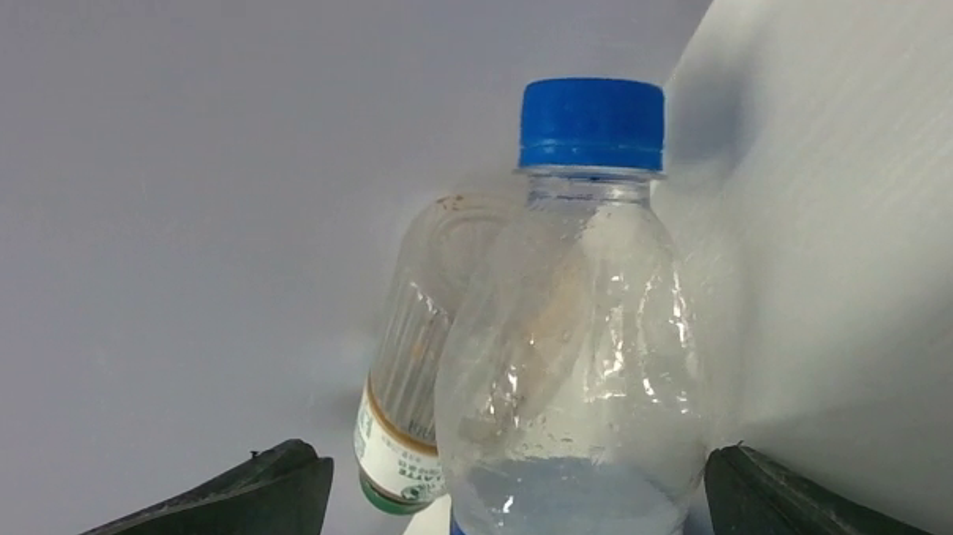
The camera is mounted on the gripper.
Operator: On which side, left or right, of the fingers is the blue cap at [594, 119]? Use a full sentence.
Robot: With respect to the fingers, the blue cap at [594, 119] is located on the right.
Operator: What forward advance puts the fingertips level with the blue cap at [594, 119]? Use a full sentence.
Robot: The forward distance from the fingertips along the gripper's pointing direction to the blue cap at [594, 119] is 3.1 cm.
